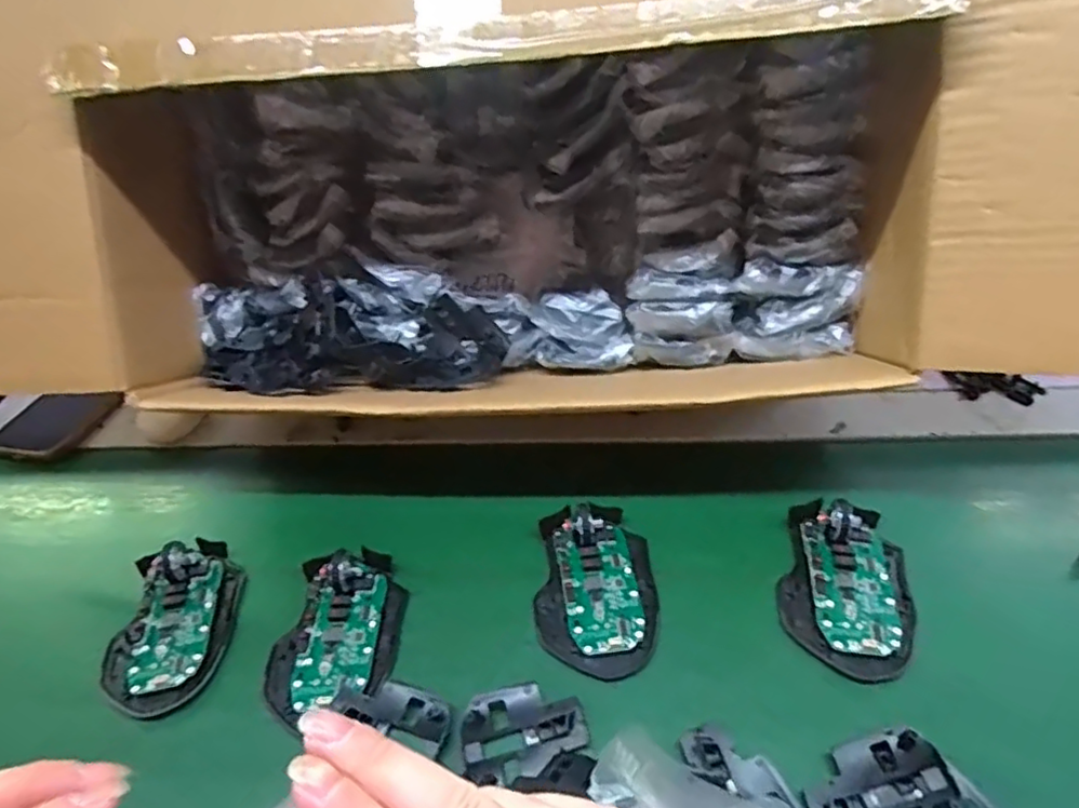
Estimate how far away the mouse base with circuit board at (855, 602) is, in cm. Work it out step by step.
Edges: (845, 499), (846, 677)
Real size: about 10.5 cm
Apparent size = sqrt((846 - 845)^2 + (677 - 499)^2) = 178 px
Focal length: about 680 px
Depth = focal length * real size / apparent size = 680 * 10.5 / 178 = 40.1 cm
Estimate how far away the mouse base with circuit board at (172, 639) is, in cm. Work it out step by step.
Edges: (203, 538), (139, 719)
Real size: about 12.1 cm
Apparent size = sqrt((203 - 139)^2 + (719 - 538)^2) = 192 px
Depth = focal length * real size / apparent size = 680 * 12.1 / 192 = 42.9 cm
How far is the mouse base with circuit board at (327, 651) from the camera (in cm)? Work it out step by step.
Edges: (364, 546), (294, 732)
Real size: about 12.1 cm
Apparent size = sqrt((364 - 294)^2 + (732 - 546)^2) = 199 px
Depth = focal length * real size / apparent size = 680 * 12.1 / 199 = 41.3 cm
